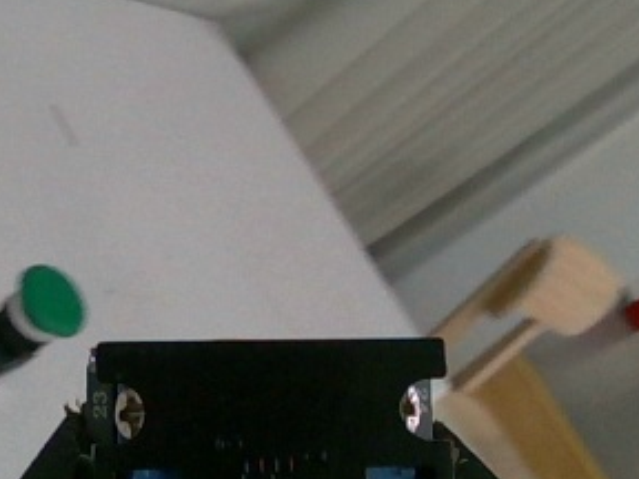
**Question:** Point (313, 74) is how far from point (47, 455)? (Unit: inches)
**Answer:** 36.8

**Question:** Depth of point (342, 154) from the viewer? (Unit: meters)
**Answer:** 1.298

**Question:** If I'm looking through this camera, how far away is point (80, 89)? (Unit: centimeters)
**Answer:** 67.0

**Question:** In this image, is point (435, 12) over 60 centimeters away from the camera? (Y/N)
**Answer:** Y

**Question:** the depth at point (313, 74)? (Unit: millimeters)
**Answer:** 996

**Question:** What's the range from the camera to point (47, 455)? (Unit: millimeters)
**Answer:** 84

